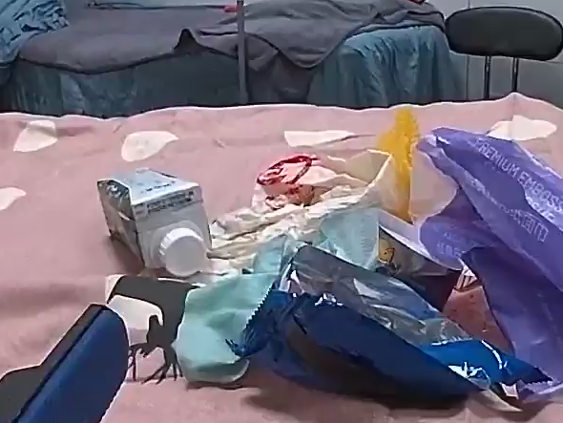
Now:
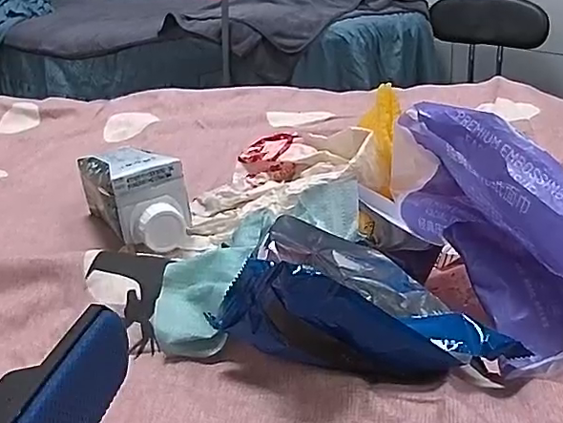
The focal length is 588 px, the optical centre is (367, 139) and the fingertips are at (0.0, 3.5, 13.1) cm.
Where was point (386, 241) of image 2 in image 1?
[406, 266]
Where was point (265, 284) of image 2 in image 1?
[288, 314]
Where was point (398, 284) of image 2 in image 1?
[418, 311]
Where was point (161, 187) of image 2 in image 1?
[182, 212]
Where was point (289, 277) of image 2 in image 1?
[311, 308]
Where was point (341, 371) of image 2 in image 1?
[361, 397]
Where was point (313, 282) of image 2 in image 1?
[335, 312]
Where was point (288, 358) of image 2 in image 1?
[310, 384]
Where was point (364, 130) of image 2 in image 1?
[382, 153]
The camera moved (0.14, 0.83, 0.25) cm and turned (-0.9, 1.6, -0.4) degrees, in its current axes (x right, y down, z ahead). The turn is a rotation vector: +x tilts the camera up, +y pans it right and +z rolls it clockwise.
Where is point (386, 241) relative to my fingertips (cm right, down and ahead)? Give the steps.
Same point in image 1: (406, 266)
Lens distortion: too large to triangulate
Depth by eye ≈ 28.1 cm
Right of the camera = (x − centre x) × depth / focal length = (386 − 367) × 28.1 / 588 = 0.9 cm
Down from the camera = (y − centre y) × depth / focal length = (241 − 139) × 28.1 / 588 = 4.9 cm
Offset = (right, down, depth) − fingertips = (0.9, 4.9, 28.1) − (0.0, 3.5, 13.1) = (0.9, 1.4, 15.0) cm
Between the fingers? no
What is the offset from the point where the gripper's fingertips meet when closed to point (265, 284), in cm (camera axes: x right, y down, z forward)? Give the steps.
Same point in image 1: (288, 314)
Lens distortion: too large to triangulate
Depth by eye ≈ 21.4 cm
Right of the camera ≈ -3.8 cm
Down from the camera ≈ 5.4 cm
Offset = (right, down, depth) − fingertips = (-3.8, 5.4, 21.4) − (0.0, 3.5, 13.1) = (-3.8, 1.9, 8.3) cm
Between the fingers? no
